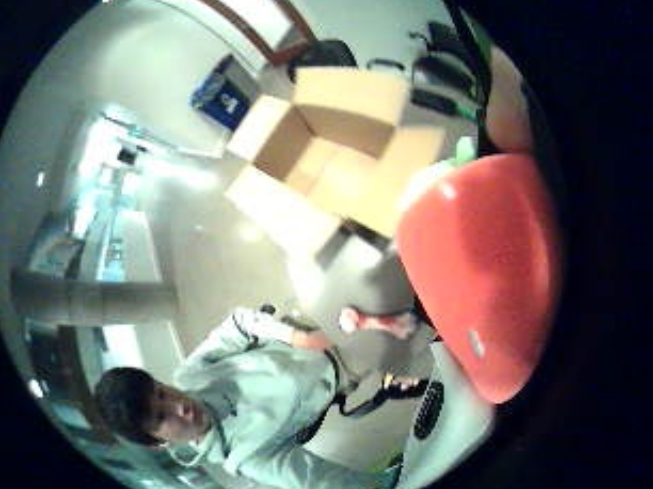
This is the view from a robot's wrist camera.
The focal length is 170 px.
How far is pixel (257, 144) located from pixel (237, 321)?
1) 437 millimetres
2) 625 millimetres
2

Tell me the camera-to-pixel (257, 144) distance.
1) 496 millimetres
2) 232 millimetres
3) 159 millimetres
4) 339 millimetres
4

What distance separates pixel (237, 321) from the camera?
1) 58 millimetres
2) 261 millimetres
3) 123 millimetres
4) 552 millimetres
4

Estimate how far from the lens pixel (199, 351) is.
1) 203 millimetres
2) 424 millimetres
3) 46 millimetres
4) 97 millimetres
2

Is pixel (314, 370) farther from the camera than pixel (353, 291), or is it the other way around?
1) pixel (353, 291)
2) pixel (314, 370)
2

